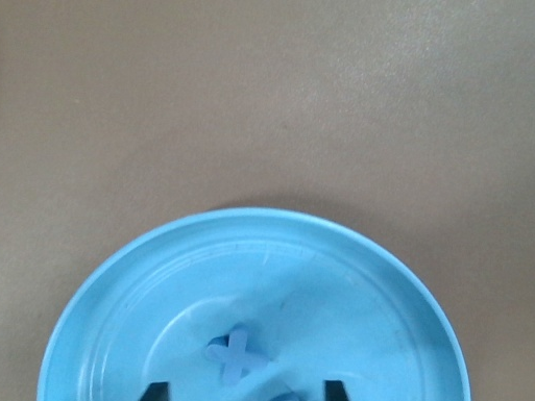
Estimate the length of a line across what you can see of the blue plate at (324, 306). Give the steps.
Physical size ≈ 18.4 cm
Edges: (45, 354), (461, 354)
Size in pixels = 461 - 45 = 416 px
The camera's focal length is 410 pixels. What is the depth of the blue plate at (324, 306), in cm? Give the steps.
Distance = focal length · physical size / size in pixels = 410 · 18.4 / 416 = 18.1 cm
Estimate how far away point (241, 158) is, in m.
0.193
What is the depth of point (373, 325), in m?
0.194
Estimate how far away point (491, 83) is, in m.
0.187
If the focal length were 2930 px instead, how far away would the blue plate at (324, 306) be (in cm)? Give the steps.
Distance = focal length · physical size / size in pixels = 2930 · 18.4 / 416 = 129.6 cm
